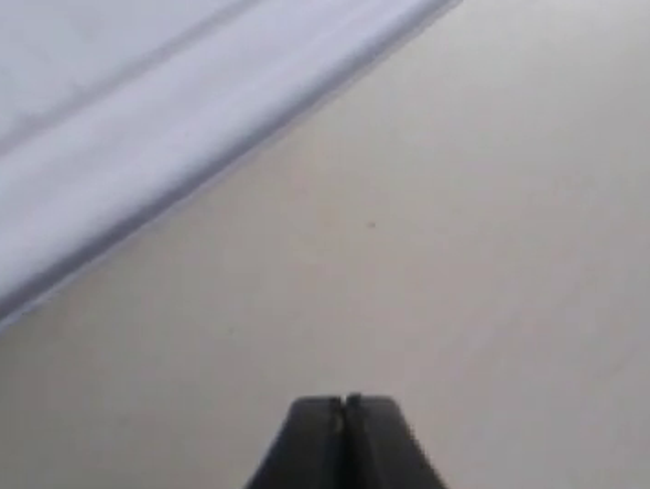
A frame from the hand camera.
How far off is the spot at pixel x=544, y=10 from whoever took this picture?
approx. 22.3 cm

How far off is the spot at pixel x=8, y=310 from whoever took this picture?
approx. 15.9 cm

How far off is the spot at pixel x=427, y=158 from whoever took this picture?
approx. 20.3 cm

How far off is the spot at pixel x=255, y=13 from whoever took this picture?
approx. 18.4 cm

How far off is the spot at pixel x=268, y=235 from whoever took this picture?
approx. 18.4 cm

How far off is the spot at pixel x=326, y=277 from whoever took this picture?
approx. 18.9 cm

